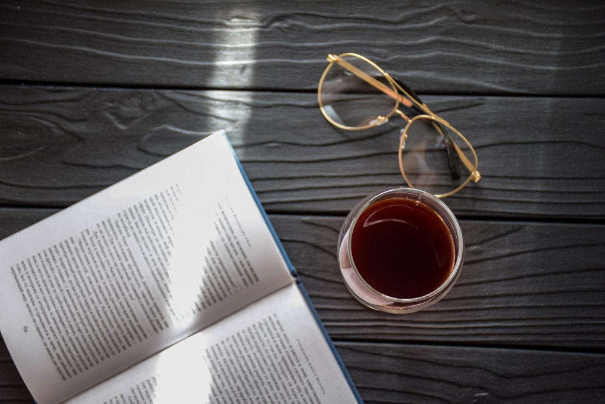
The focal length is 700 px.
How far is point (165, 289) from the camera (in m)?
0.497
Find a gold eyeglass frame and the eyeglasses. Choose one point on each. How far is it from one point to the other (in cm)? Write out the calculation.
Gold eyeglass frame: pixel (405, 102), depth ~ 52.2 cm
Eyeglasses: pixel (419, 135), depth ~ 52.5 cm
Difference across the image ~ 2.7 cm
Depth difference = 52.5 - 52.2 = 0.3 cm
Total distance = sqrt(difference across the image**2 + depth difference**2) = sqrt(2.7**2 + 0.3**2) = 2.7 cm
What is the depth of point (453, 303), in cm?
51.2
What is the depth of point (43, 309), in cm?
49.8
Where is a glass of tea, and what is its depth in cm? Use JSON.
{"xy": [400, 251], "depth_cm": 47.2}
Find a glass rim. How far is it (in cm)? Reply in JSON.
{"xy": [453, 233], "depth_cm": 45.9}
